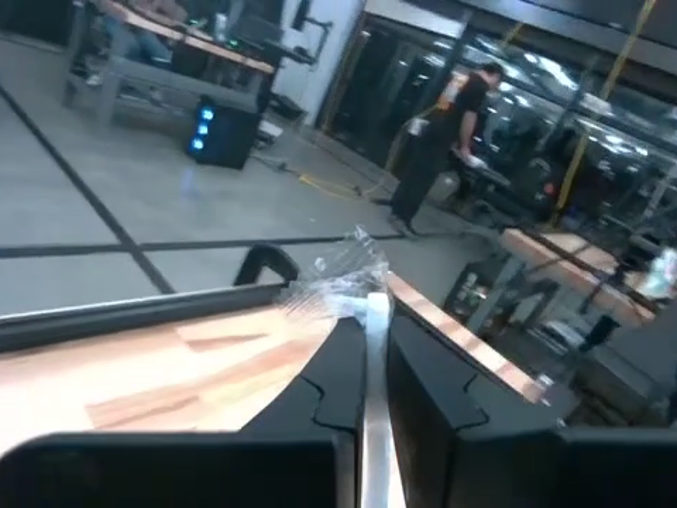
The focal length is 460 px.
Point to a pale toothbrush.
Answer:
(371, 370)

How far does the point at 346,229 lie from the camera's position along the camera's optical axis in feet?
12.178

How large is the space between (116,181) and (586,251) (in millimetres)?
2590

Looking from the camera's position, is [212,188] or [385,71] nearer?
[212,188]

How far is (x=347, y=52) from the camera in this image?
538.5cm

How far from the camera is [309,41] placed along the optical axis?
15.232 ft

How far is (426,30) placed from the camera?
16.306 feet

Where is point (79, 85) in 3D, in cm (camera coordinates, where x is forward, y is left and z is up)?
(345.4, 197.6, 128.8)

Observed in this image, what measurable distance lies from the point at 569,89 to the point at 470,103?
92.5cm

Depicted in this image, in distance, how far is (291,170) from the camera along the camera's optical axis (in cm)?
448.1

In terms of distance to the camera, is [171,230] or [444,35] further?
[444,35]

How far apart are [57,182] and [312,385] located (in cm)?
281.7

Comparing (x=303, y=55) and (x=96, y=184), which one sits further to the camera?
(x=303, y=55)

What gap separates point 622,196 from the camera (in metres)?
4.184

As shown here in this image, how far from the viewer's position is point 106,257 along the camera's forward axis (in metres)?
2.026

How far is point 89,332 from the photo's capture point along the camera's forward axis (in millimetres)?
405

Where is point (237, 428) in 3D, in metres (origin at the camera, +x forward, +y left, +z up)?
(0.390, 0.087, -0.150)

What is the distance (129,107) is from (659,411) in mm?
3865
